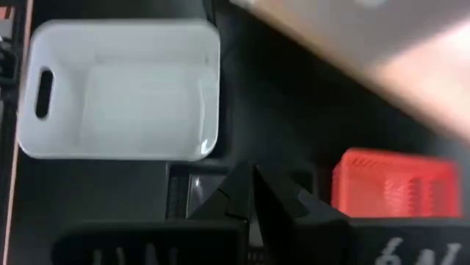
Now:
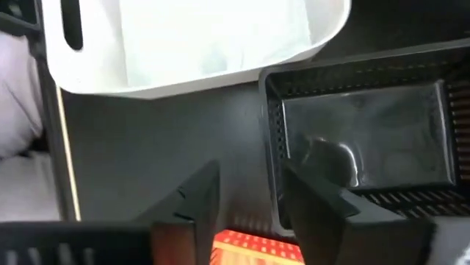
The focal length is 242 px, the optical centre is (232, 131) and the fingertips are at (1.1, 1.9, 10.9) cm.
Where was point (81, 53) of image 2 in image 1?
[45, 122]
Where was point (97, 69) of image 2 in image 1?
[56, 134]
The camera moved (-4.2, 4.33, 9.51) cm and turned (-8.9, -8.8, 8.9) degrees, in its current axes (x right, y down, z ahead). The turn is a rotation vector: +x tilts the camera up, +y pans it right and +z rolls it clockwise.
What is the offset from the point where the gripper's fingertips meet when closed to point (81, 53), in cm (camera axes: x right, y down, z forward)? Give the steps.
Match in image 1: (45, 122)
Lens distortion: small
Without the rotation = (45, 122) rotated by (8.9, 8.8, -8.9) degrees = (95, 111)
Disparity in y = 111 − 53 = 58 px
Pixels from centre = 111 − 131 = -20 px
Depth = (focal length × move down − pixels from centre × move ahead) / disparity = (242 × 4.33 − (-20) × 9.51) / 58 = (1047.86 − (-190.2)) / 58 = 1238.06 / 58 = 21.3 cm
Right of the camera ≈ -13.5 cm
Down from the camera ≈ -7.0 cm
From the fingertips = (right, down, depth) − fingertips = (-13.5, -7.0, 21.3) − (1.1, 1.9, 10.9) = (-14.6, -8.9, 10.4) cm
Between the fingers? no
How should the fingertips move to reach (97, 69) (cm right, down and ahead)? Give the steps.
Match in image 1: (56, 134)
Lens distortion: small
Without the rotation = (56, 134) rotated by (8.9, 8.8, -8.9) degrees = (107, 120)
Disparity in y = 120 − 69 = 51 px
Pixels from centre = 120 − 131 = -11 px
Depth = (focal length × move down − pixels from centre × move ahead) / disparity = (242 × 4.33 − (-11) × 9.51) / 51 = (1047.86 − (-104.61)) / 51 = 1152.47 / 51 = 22.6 cm
Right of the camera ≈ -12.8 cm
Down from the camera ≈ -5.9 cm
From the fingertips = (right, down, depth) − fingertips = (-12.8, -5.9, 22.6) − (1.1, 1.9, 10.9) = (-13.9, -7.8, 11.7) cm
Between the fingers? no
